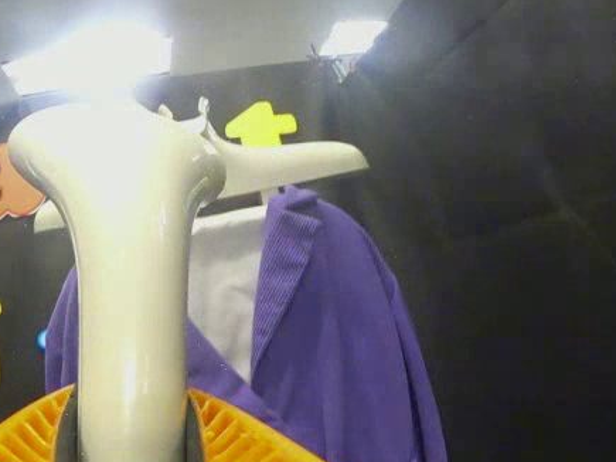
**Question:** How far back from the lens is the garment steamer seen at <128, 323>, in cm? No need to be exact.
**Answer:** 12 cm.

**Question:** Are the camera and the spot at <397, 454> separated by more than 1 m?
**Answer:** No.

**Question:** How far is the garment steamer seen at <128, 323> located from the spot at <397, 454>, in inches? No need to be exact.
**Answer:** 17 in.

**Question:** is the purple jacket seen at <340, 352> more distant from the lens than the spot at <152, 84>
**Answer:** No.

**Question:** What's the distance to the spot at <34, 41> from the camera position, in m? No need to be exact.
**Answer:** 2.21 m.

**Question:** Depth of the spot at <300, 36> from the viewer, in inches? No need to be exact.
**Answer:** 122 in.

